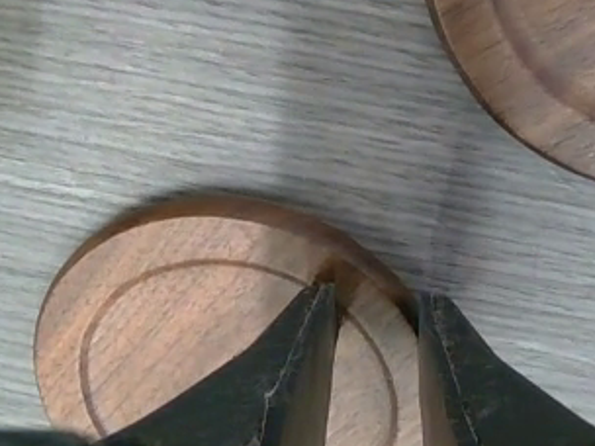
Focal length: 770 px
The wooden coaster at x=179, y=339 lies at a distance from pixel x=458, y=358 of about 7.5 centimeters.
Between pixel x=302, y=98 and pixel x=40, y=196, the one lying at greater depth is pixel x=40, y=196.
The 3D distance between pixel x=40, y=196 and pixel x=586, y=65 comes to 10.9 centimeters.
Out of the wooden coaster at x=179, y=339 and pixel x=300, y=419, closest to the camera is pixel x=300, y=419.
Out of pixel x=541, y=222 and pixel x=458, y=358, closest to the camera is pixel x=458, y=358.
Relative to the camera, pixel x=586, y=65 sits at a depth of 12.2 centimeters.
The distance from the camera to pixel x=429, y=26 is 13.0 centimeters.
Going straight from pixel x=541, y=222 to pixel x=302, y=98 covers 5.0 centimeters.
